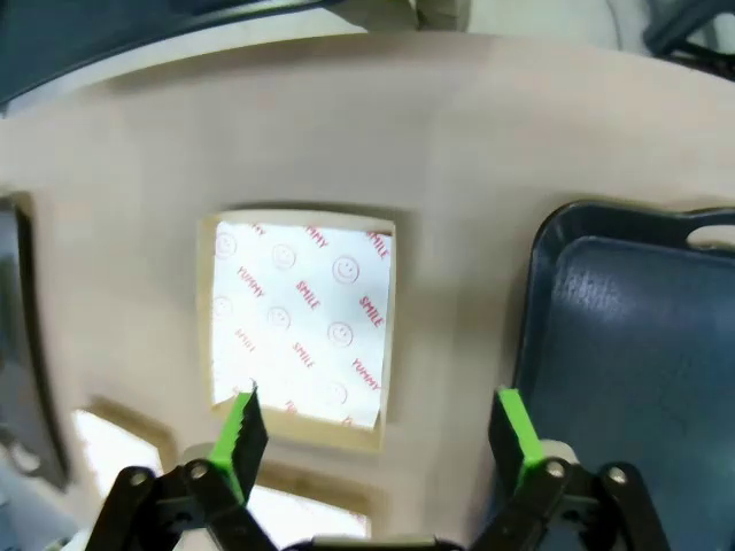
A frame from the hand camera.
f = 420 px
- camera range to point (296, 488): 301 mm.
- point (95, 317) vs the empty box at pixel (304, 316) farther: Point (95, 317).
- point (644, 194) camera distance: 212 mm.
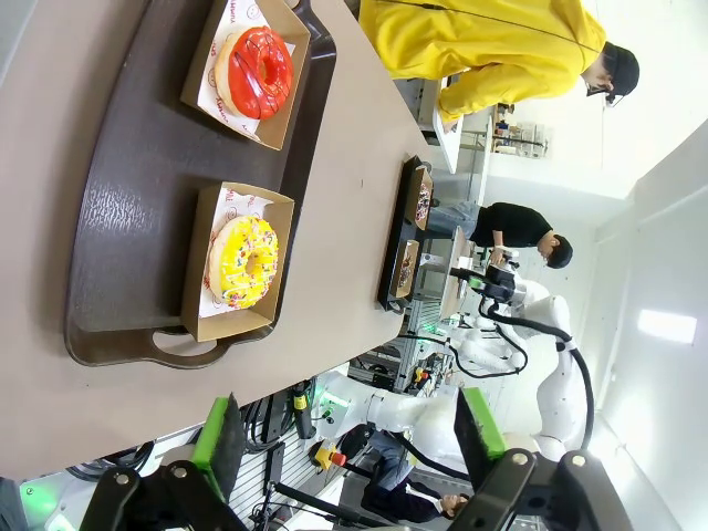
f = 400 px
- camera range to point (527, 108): 4486 mm.
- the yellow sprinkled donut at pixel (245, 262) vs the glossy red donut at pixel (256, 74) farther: The yellow sprinkled donut.
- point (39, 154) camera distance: 194 mm.
